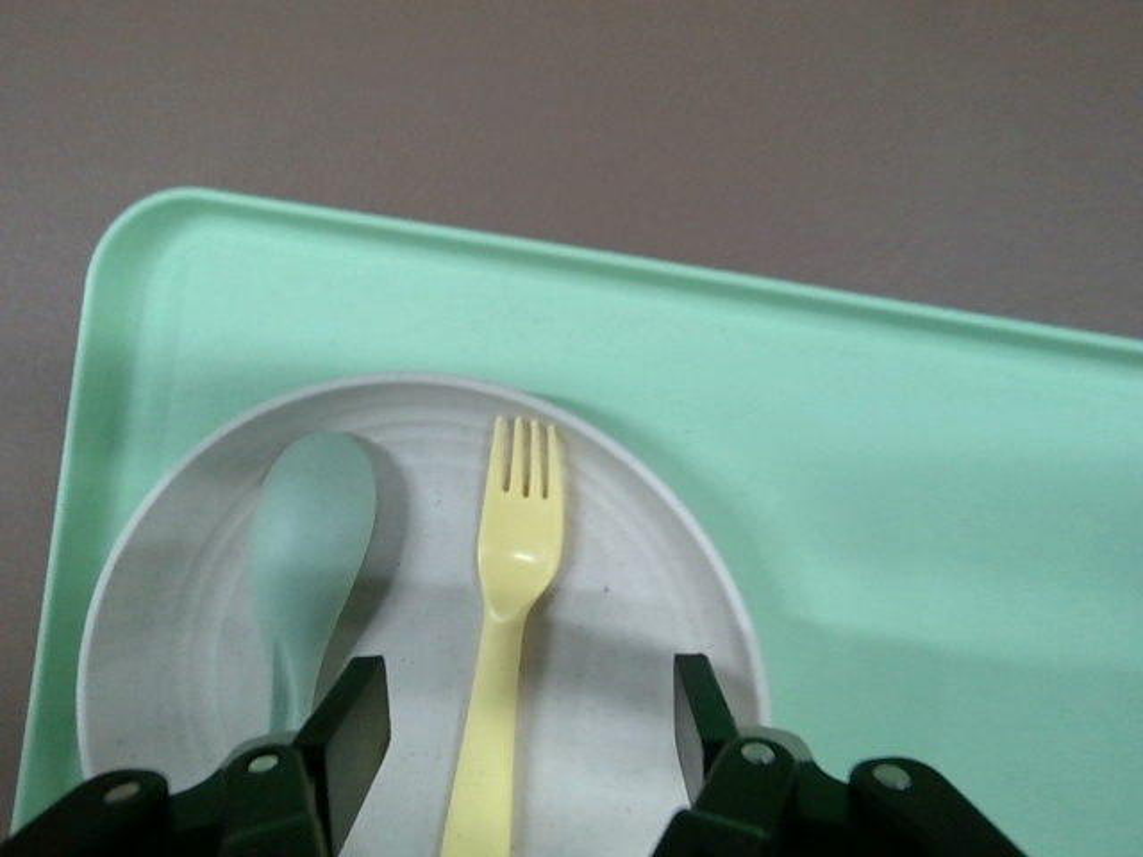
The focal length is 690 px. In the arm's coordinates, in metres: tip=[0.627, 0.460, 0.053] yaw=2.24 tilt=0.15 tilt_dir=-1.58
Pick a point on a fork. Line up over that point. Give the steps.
Fork: pixel (522, 518)
Where the gripper would land: (555, 624)
Offset right in the picture ≈ -0.008 m
Offset up in the picture ≈ 0.034 m
Picture right, in the arm's axes = (cos(yaw), sin(yaw)) = (cos(2.24), sin(2.24)) = (-0.620, 0.784)
Picture up, in the arm's axes = (-sin(yaw), cos(yaw)) = (-0.784, -0.620)
Move = offset right × picture right + offset up × picture up = -0.008 × (-0.620, 0.784) + 0.034 × (-0.784, -0.620) = (-0.022, -0.027) m
New position = tip + move = (0.627, 0.460) + (-0.022, -0.027) = (0.605, 0.433) m
Length of the move = √((-0.022)² + (-0.027)²) = 0.035 m
Lined up to begin with (within 0.02 m)? 0.035 ≥ 0.02, so no
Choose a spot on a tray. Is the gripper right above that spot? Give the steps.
Tray: pixel (911, 481)
Where the gripper would land: (555, 624)
Offset right in the picture ≈ 0.105 m
Offset up in the picture ≈ 0.043 m
Picture right, in the arm's axes = (cos(yaw), sin(yaw)) = (cos(2.24), sin(2.24)) = (-0.620, 0.784)
Picture up, in the arm's axes = (-sin(yaw), cos(yaw)) = (-0.784, -0.620)
Move = offset right × picture right + offset up × picture up = 0.105 × (-0.620, 0.784) + 0.043 × (-0.784, -0.620) = (-0.099, 0.056) m
New position = tip + move = (0.627, 0.460) + (-0.099, 0.056) = (0.528, 0.516) m
Length of the move = √((-0.099)² + 0.056²) = 0.114 m
Lined up (within 0.02 m)? 0.114 ≥ 0.02, so no
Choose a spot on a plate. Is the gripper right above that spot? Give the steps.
Plate: pixel (172, 691)
Where the gripper would land: (555, 624)
Offset right in the picture ≈ -0.115 m
Offset up in the picture ≈ -0.019 m
Picture right, in the arm's axes = (cos(yaw), sin(yaw)) = (cos(2.24), sin(2.24)) = (-0.620, 0.784)
Picture up, in the arm's axes = (-sin(yaw), cos(yaw)) = (-0.784, -0.620)
Move = offset right × picture right + offset up × picture up = -0.115 × (-0.620, 0.784) + (-0.019) × (-0.784, -0.620) = (0.086, -0.078) m
New position = tip + move = (0.627, 0.460) + (0.086, -0.078) = (0.713, 0.382) m
Length of the move = √(0.086² + (-0.078)²) = 0.116 m
Lined up (within 0.02 m)? 0.116 ≥ 0.02, so no
